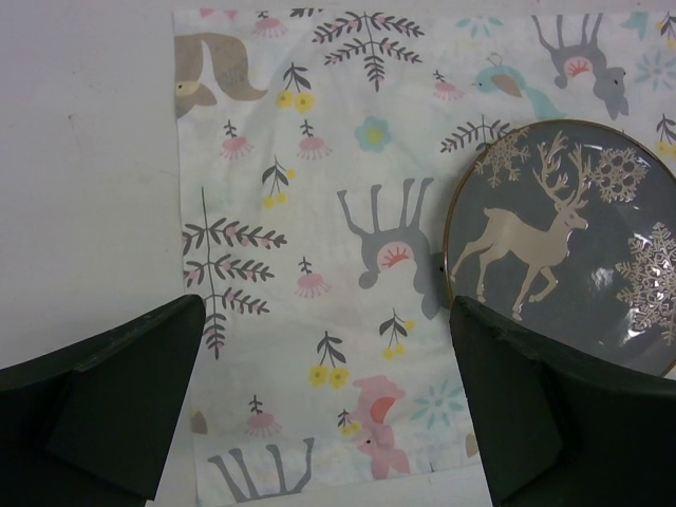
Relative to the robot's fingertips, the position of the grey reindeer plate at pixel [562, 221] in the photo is higher.
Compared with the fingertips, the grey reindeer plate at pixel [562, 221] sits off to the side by 175 millimetres right.
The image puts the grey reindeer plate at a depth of 312 millimetres.
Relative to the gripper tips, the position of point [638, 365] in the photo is lower.
